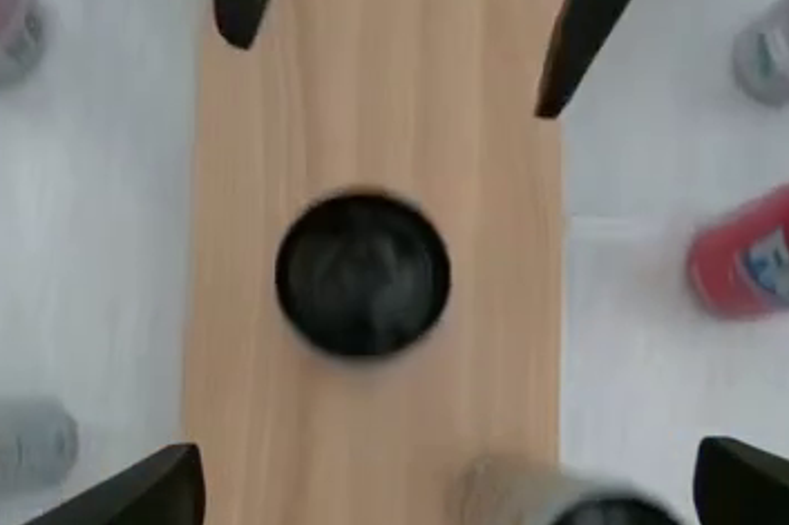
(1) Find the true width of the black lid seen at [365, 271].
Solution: 5.3 cm, roughly.
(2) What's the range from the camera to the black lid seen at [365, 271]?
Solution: Looks like 22.3 cm.
